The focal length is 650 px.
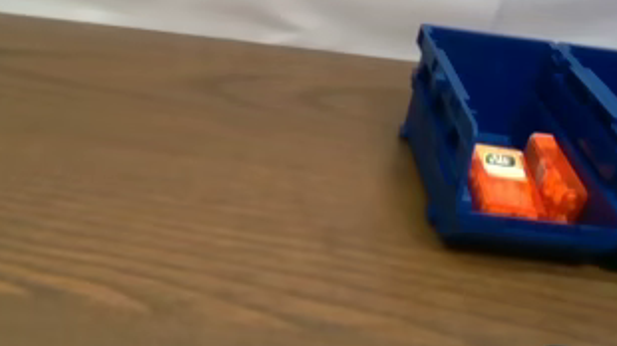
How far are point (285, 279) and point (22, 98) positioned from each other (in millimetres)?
249

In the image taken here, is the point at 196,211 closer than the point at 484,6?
Yes

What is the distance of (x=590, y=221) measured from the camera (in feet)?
1.327

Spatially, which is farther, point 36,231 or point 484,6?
point 484,6

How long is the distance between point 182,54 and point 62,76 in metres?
0.112

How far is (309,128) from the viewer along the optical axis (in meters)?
0.490

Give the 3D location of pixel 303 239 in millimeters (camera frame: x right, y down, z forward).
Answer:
(-4, 39, 384)

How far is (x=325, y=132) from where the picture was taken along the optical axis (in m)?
0.491

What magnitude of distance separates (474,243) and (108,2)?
384mm

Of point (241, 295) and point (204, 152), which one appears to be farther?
point (204, 152)

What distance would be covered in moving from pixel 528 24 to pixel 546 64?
5.41 inches

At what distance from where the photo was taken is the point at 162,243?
0.356 metres

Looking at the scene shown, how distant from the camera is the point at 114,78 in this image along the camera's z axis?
19.81 inches

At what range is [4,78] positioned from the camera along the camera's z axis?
47.2 centimetres

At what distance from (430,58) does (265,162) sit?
12.9 centimetres

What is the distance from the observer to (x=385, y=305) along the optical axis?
0.352m

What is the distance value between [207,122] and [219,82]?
66 millimetres

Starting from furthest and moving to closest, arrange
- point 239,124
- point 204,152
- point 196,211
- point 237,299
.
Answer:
point 239,124 → point 204,152 → point 196,211 → point 237,299

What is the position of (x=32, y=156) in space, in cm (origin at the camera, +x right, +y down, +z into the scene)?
(-18.0, -1.1, 39.9)

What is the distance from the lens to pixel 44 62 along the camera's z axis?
50.5cm

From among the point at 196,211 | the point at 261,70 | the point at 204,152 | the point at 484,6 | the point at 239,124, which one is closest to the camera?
the point at 196,211

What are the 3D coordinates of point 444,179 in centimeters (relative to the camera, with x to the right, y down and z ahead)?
(7.8, 0.4, 39.9)

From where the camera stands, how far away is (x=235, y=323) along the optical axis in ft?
1.050
